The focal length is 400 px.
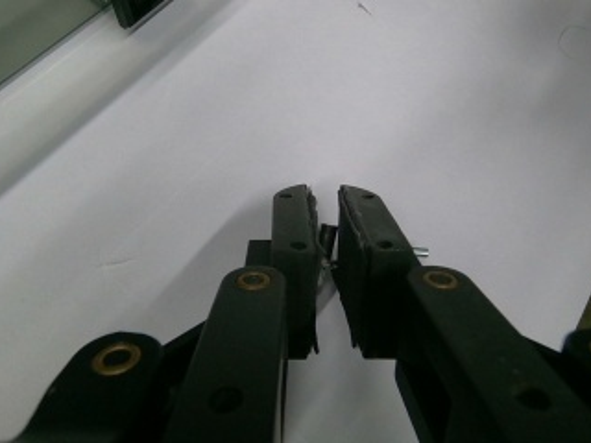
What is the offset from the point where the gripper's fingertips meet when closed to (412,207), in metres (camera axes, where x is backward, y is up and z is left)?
(-0.013, 0.006, -0.026)

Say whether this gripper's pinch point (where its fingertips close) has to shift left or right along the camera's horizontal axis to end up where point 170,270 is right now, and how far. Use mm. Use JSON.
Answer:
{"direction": "left", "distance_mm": 42}

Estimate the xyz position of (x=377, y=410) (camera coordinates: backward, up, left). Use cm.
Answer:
(-10.6, -5.0, -2.2)

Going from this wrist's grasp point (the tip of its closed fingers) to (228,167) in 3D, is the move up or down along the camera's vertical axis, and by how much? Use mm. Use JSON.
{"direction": "up", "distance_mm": 17}

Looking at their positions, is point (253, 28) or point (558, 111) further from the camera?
point (558, 111)

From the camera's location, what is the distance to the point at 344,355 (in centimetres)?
10.8

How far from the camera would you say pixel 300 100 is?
0.409 feet

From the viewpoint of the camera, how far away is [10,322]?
0.092 meters

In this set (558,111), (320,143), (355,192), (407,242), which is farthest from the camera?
(558,111)

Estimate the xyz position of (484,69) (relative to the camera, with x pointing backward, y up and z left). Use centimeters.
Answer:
(-14.6, 5.6, -7.0)

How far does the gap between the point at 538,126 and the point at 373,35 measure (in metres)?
0.069

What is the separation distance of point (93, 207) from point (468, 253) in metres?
0.109

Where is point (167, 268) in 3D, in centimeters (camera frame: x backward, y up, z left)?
(-10.3, -1.2, 3.3)

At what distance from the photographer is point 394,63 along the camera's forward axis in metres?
0.137

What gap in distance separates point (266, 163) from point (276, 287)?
5.6 cm

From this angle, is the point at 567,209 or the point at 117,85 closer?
the point at 117,85

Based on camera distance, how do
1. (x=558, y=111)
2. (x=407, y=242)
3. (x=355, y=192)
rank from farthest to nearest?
(x=558, y=111), (x=355, y=192), (x=407, y=242)

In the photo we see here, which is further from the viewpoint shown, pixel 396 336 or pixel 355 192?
pixel 355 192

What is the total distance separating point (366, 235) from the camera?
0.259 ft

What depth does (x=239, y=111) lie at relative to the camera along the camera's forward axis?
4.68 inches

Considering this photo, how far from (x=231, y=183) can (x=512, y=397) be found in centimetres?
8.5

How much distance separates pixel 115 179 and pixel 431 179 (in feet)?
0.308

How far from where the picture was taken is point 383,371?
0.358 feet

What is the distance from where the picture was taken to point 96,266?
0.326 ft

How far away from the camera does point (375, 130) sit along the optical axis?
128 mm

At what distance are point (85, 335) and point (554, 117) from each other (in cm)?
16.9

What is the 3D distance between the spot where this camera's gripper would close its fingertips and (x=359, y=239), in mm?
31
